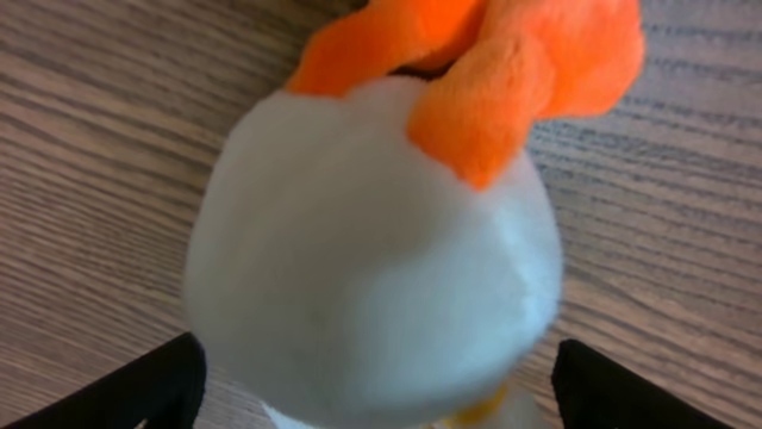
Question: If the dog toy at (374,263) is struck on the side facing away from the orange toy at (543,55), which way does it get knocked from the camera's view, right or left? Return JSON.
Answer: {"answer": "right"}

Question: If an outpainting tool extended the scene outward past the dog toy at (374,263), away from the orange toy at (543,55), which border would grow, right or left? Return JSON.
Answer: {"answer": "left"}

